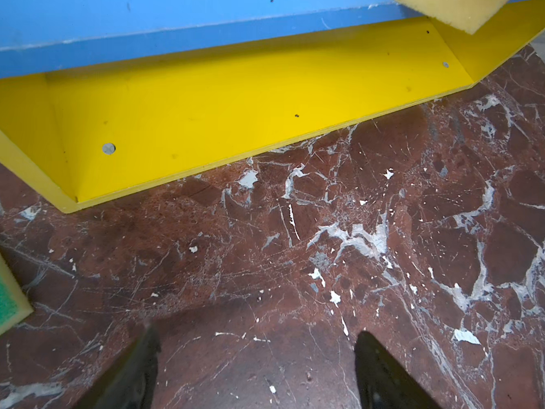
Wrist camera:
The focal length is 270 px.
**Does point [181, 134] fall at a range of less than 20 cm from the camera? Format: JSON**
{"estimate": false}

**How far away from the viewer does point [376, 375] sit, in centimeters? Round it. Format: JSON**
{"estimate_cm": 8}

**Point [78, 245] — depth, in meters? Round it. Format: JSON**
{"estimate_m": 0.20}

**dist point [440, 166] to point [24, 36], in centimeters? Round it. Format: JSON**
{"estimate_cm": 38}

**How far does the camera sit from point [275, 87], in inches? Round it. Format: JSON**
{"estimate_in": 11}

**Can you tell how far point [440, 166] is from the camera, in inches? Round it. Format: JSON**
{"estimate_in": 13}

